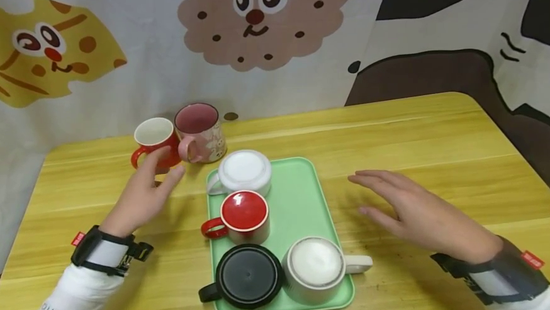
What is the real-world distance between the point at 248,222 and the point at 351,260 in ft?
0.525

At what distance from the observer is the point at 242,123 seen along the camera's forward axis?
69.3 cm

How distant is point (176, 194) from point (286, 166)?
231 millimetres

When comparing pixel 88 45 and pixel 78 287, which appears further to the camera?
pixel 88 45

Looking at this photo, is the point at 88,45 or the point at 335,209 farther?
the point at 335,209

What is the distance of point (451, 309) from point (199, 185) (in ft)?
1.534

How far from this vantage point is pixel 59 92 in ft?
1.712

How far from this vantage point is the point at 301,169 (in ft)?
1.959

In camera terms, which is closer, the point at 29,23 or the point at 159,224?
the point at 29,23

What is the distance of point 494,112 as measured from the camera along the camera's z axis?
2.230 feet

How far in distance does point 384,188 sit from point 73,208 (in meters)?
0.592

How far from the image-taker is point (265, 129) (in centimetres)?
68.7

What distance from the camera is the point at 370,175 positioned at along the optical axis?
1.458 ft

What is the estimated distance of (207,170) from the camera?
2.012 feet

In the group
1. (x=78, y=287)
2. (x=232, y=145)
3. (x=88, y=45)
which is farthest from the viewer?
(x=232, y=145)

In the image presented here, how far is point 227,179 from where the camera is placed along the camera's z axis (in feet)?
1.657

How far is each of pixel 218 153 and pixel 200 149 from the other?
0.044 meters

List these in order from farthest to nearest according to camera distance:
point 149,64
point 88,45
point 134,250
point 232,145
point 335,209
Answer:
point 232,145 → point 335,209 → point 149,64 → point 88,45 → point 134,250

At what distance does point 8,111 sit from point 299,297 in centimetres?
63.4

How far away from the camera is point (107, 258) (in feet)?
1.157

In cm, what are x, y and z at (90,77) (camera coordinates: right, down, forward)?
(-33.6, -15.6, 50.7)

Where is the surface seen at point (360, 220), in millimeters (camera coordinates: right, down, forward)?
(151, 130, 545)

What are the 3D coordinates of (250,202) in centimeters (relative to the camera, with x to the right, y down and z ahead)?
(-3.9, 8.1, 45.2)
